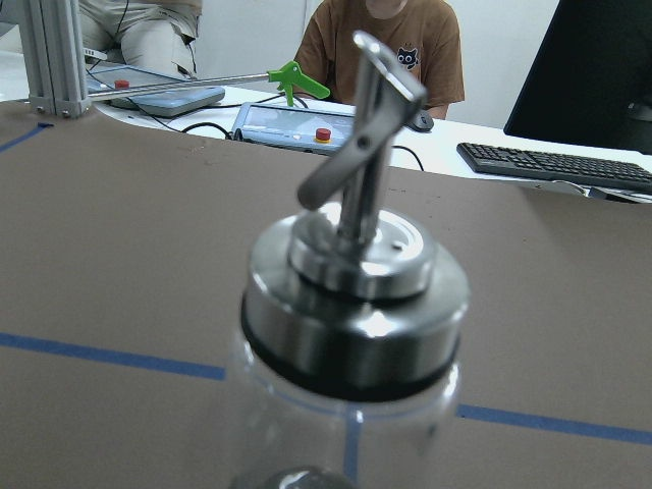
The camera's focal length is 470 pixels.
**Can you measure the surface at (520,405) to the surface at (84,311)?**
292 millimeters

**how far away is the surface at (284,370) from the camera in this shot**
96 millimeters

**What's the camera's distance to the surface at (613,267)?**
479 millimeters

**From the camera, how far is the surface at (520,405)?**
299 millimeters

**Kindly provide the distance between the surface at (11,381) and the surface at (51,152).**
342 millimeters

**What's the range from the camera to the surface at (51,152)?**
522 millimeters

